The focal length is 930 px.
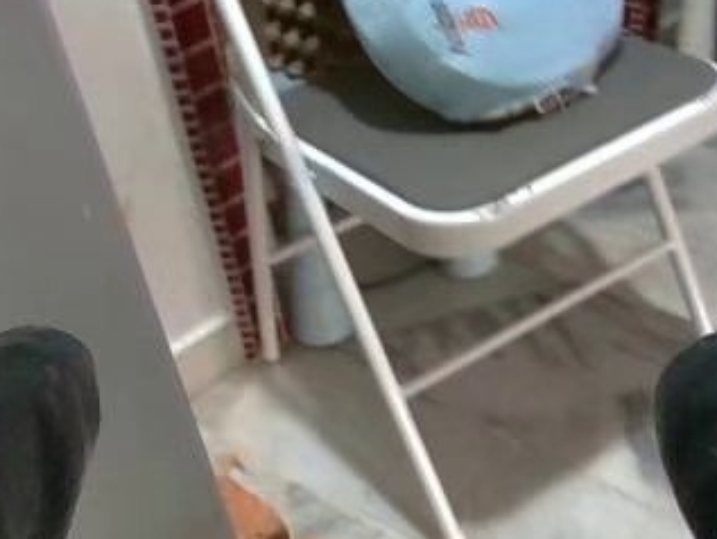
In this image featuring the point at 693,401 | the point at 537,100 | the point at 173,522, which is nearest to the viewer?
the point at 693,401

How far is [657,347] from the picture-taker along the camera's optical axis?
3.901ft

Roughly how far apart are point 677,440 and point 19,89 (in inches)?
16.79

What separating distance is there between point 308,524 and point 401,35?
536mm

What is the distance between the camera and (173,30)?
0.987m

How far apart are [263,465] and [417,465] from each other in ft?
0.771

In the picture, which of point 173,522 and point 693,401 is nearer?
point 693,401

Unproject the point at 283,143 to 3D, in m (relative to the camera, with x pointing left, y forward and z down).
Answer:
(0.073, 0.901, -0.121)

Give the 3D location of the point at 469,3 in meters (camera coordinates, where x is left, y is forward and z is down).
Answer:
(-0.100, 0.862, -0.241)

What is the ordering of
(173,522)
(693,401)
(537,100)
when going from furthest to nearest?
(537,100), (173,522), (693,401)

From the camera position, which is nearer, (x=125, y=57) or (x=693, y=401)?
(x=693, y=401)

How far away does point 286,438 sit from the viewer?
1.130 metres

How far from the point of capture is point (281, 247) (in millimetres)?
1150

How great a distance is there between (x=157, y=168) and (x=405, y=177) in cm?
35.6

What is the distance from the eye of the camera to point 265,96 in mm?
891

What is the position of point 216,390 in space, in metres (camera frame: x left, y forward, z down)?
(0.190, 1.212, 0.161)

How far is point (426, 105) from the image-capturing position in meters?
0.877

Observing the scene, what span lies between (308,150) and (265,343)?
0.387 metres

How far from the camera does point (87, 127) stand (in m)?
0.493

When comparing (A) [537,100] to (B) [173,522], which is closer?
(B) [173,522]

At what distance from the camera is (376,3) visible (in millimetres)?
853

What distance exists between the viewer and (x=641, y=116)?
2.838ft

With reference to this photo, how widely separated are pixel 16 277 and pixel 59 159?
6.7 centimetres
